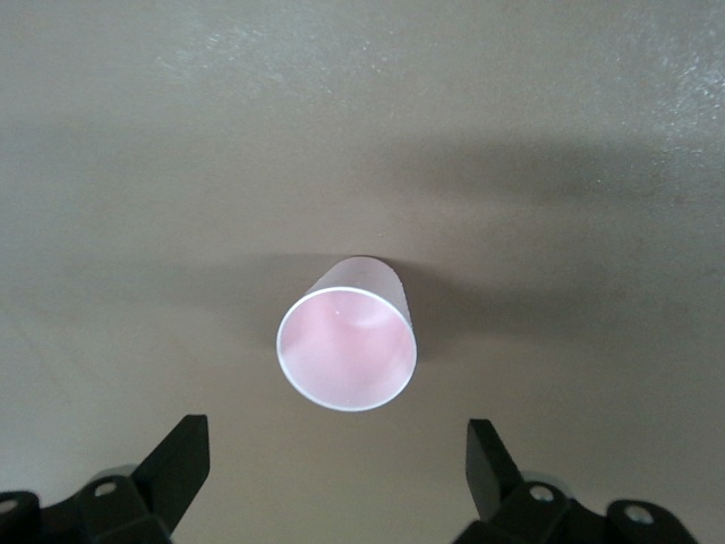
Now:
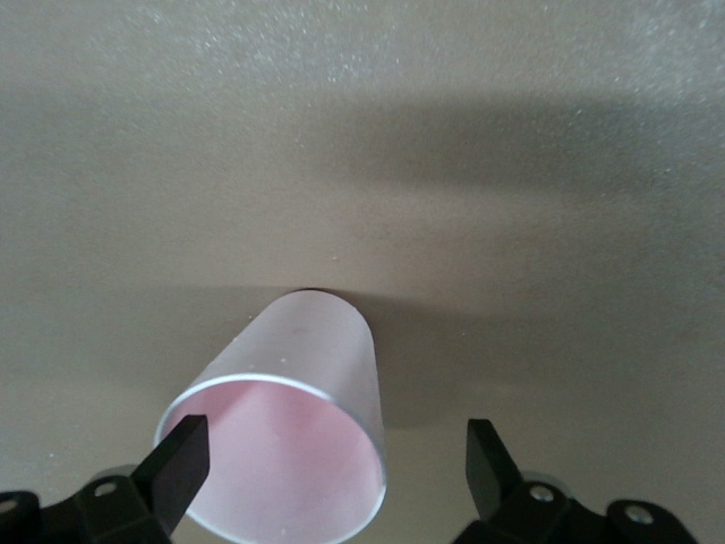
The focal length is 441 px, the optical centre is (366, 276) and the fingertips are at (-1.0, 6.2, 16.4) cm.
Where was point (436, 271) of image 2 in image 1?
[448, 245]
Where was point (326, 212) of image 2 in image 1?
[375, 204]
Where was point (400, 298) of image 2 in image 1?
[423, 264]
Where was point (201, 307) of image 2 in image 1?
[284, 268]
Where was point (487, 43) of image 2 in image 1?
[483, 100]
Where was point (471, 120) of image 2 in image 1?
[472, 147]
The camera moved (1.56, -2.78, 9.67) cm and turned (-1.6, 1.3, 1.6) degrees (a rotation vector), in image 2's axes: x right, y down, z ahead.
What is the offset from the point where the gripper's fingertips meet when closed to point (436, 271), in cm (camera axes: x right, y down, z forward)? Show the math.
In image 1: (448, 245)
Lens distortion: small
Corrected for the turn = (448, 245) rotated by (1.6, -1.3, -1.6) degrees = (437, 231)
Shift in y = 231 − 271 = -40 px
Pixels from centre = 231 − 276 = -45 px
Depth = (focal length × move down − pixels from centre × move ahead) / shift = (441 × (-2.78) − (-45) × 9.67) / (-40) = (-1225.98 − (-435.15)) / (-40) = -790.83 / (-40) = 19.8 cm
Right of the camera = (x − centre x) × depth / focal length = (436 − 366) × 19.8 / 441 = 3.1 cm
Down from the camera = (y − centre y) × depth / focal length = (271 − 276) × 19.8 / 441 = -0.2 cm
Offset = (right, down, depth) − fingertips = (3.1, -0.2, 19.8) − (-1.0, 6.2, 16.4) = (4.1, -6.4, 3.4) cm
If I closed now, would that point be between the fingertips? no
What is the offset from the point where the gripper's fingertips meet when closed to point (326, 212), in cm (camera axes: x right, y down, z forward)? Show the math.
In image 1: (375, 204)
Lens distortion: small
Corrected for the turn = (375, 204) rotated by (1.6, -1.3, -1.6) degrees = (363, 191)
Shift in x = 363 − 326 = 37 px
Pixels from centre = 363 − 366 = -3 px
Depth = (focal length × move right − pixels from centre × move ahead) / shift = (441 × 1.56 − (-3) × 9.67) / 37 = (687.96 − (-29.01)) / 37 = 716.97 / 37 = 19.4 cm
Right of the camera = (x − centre x) × depth / focal length = (326 − 366) × 19.4 / 441 = -1.8 cm
Down from the camera = (y − centre y) × depth / focal length = (212 − 276) × 19.4 / 441 = -2.8 cm
Offset = (right, down, depth) − fingertips = (-1.8, -2.8, 19.4) − (-1.0, 6.2, 16.4) = (-0.8, -9.0, 3.0) cm
If I closed now, would that point be between the fingertips? no
